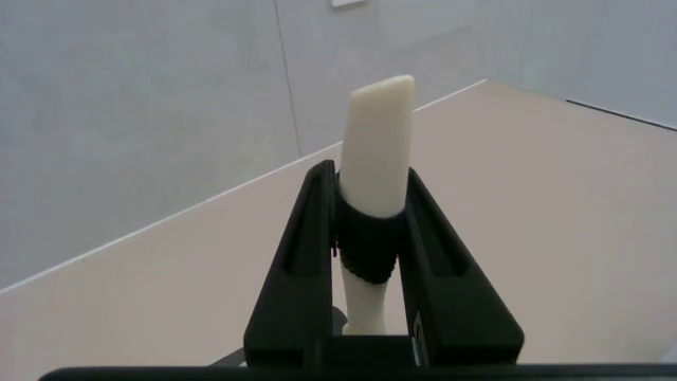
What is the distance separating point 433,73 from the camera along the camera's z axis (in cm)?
69.7

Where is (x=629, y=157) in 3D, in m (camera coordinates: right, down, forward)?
(0.479, -0.068, 0.564)

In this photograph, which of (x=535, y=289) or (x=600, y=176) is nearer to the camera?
(x=535, y=289)

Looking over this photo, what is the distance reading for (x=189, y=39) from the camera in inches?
16.97

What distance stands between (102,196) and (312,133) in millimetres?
326

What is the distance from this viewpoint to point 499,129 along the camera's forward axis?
64.4 cm

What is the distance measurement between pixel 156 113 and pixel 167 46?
0.287 ft

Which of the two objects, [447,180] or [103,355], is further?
[447,180]

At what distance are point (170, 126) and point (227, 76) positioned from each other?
104 mm

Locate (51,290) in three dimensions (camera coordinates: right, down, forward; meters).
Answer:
(-0.367, 0.118, 0.443)

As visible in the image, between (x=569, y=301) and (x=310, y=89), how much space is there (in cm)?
45.0

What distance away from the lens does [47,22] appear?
353 millimetres

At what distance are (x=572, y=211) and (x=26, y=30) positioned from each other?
0.68m

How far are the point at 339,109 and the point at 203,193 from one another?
26.4cm

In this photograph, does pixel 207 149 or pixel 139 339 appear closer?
pixel 139 339

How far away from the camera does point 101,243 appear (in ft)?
1.64

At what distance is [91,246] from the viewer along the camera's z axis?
0.49 m

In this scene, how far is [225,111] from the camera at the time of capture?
0.51 m

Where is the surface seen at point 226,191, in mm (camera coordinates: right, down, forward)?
(-184, -12, 576)

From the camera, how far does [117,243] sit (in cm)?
50.6

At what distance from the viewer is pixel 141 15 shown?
1.285 ft
